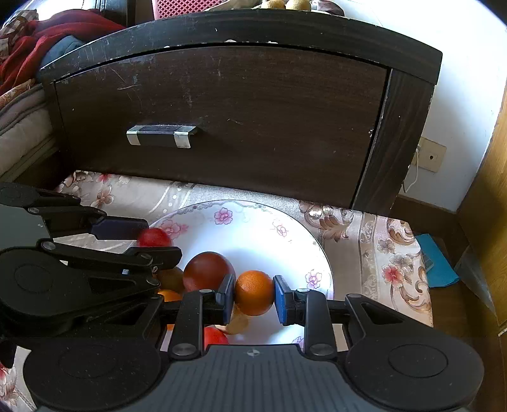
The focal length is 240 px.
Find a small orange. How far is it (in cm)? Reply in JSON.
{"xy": [254, 291], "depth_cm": 12.5}
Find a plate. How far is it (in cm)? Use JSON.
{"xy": [257, 238], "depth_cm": 23.0}
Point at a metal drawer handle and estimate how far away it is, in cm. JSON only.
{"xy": [141, 135], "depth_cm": 23.9}
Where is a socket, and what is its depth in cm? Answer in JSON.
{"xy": [432, 152], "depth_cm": 50.7}
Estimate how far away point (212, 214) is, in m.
0.241
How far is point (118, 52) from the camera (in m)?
0.183
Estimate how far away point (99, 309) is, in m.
0.074
